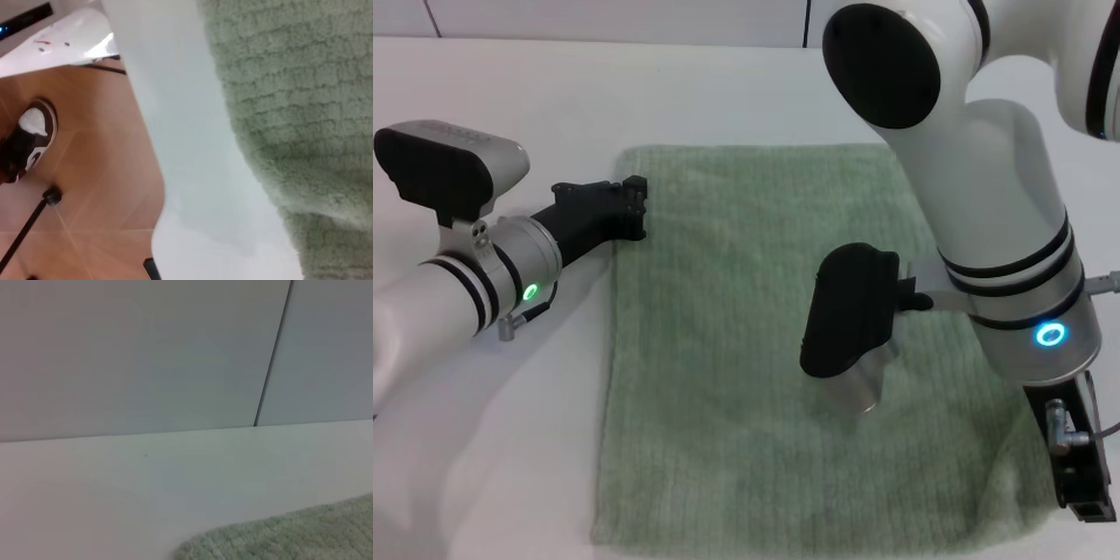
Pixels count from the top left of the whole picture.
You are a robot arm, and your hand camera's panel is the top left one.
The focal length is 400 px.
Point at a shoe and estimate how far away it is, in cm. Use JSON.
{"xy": [29, 137], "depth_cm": 113.5}
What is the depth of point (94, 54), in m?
0.734
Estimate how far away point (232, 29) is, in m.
0.157
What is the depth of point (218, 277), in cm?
23.6
